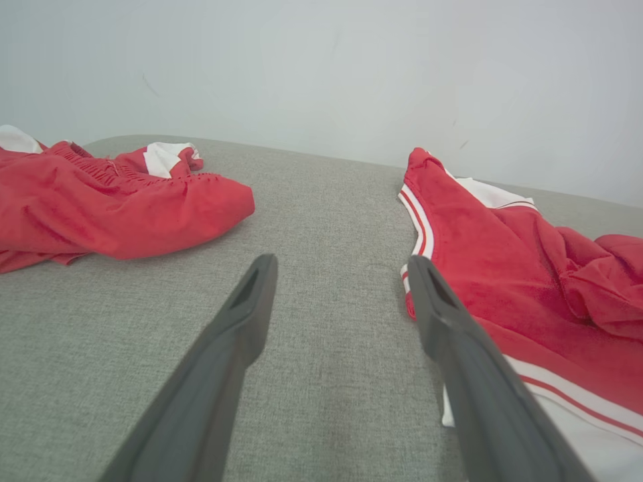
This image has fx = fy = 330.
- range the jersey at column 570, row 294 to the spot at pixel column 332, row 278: 16.6 centimeters
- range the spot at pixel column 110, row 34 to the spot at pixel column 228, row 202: 51.6 centimeters
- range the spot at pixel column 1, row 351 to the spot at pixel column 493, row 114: 70.7 centimeters
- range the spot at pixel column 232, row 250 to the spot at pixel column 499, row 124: 57.3 centimeters
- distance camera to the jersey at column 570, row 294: 21.1 centimeters
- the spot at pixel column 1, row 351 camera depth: 17.4 centimeters
